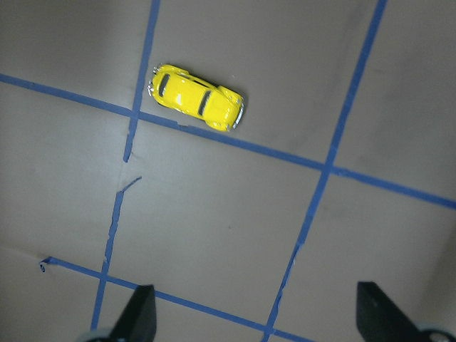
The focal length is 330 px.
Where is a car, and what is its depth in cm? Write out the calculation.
Location: (178, 90)
Edge pixels: (152, 77), (240, 117)
Apparent size = sqrt((240 - 152)^2 + (117 - 77)^2) = 97 px
Physical size: about 11.2 cm
Distance from the camera = focal length * physical size / apparent size = 330 * 11.2 / 97 = 38.1 cm
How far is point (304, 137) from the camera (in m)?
0.397
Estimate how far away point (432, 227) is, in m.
0.404
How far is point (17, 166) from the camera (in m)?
0.449
